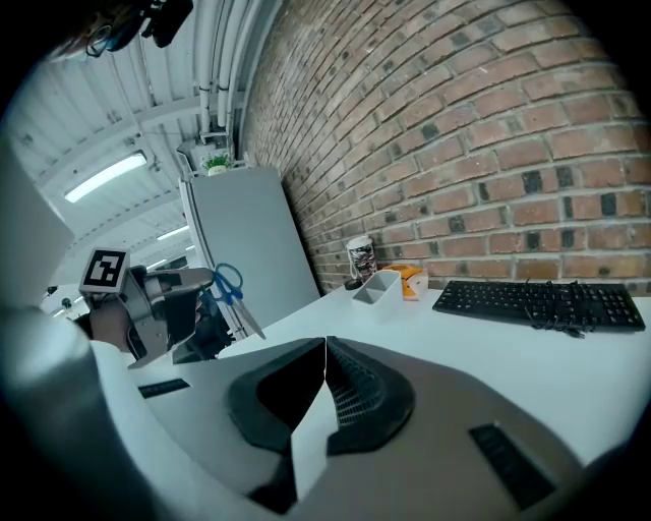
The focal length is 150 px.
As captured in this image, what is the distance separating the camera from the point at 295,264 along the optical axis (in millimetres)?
871

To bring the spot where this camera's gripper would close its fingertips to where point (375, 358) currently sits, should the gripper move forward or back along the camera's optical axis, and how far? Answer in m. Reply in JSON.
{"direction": "back", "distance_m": 0.035}

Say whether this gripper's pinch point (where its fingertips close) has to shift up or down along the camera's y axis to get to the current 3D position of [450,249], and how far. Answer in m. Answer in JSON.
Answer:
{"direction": "up", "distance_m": 0.083}

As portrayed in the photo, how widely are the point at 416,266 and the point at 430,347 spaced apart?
0.890 ft

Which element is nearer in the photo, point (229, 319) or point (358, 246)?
point (358, 246)

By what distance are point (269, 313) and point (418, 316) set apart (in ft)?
2.350

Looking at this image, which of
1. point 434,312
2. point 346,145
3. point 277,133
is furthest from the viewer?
point 277,133

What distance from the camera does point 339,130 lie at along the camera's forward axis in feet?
1.494

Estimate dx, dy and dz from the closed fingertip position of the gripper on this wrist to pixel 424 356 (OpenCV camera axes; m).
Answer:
(0.168, 0.105, 0.100)

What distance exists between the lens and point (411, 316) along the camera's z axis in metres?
0.316

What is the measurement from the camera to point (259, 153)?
1121 mm

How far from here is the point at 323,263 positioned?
2.965 feet

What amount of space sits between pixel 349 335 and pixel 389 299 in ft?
0.410

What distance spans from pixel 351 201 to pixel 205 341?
1497mm

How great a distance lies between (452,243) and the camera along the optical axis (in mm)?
325

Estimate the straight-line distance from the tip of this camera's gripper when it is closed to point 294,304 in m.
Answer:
0.797

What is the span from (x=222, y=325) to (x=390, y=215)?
5.272ft

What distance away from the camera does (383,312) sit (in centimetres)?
33.3

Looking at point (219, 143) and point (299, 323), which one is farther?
point (219, 143)

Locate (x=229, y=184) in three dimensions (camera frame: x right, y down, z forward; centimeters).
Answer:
(-51.1, -40.1, 67.6)

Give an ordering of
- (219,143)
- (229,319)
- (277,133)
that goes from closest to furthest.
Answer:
(229,319) < (277,133) < (219,143)

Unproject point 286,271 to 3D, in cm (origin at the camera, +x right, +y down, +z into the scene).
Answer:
(-22.8, 5.4, 84.1)

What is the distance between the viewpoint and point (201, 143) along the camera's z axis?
49.93 inches

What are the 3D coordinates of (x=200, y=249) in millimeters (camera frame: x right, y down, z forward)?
(-601, -56, 612)

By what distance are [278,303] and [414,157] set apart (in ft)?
2.792

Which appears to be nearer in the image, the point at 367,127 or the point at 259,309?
the point at 367,127

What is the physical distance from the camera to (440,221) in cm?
33.0
